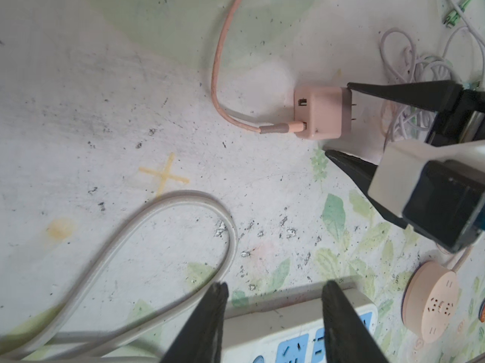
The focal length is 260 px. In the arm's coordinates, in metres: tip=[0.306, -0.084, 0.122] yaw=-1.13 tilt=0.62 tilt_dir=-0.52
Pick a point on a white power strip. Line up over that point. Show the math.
White power strip: pixel (272, 349)
Where the gripper would land: (195, 208)
Error right in the picture ≈ 0.052 m
Error up in the picture ≈ -0.115 m
Picture right, in the arm's axes = (cos(yaw), sin(yaw)) = (cos(-1.13), sin(-1.13)) = (0.427, -0.904)
Picture up, in the arm's axes = (-sin(yaw), cos(yaw)) = (0.904, 0.427)
Move = error right × picture right + error up × picture up = 0.052 × (0.427, -0.904) + (-0.115) × (0.904, 0.427) = (-0.082, -0.096) m
New position = tip + move = (0.306, -0.084) + (-0.082, -0.096) = (0.224, -0.180) m
Distance to move = √((-0.082)² + (-0.096)²) = 0.126 m
Lined up before the move (within 0.02 m)? 0.126 ≥ 0.02, so no
